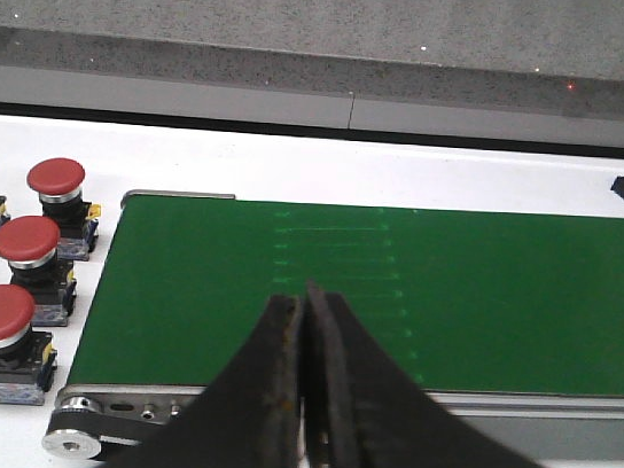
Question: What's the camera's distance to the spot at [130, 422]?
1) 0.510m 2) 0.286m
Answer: 2) 0.286m

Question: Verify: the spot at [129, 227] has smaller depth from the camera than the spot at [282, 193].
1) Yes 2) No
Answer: 1) Yes

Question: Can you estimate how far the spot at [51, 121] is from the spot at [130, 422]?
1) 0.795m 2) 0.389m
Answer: 2) 0.389m

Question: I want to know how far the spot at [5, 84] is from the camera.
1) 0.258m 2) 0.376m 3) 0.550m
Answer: 3) 0.550m

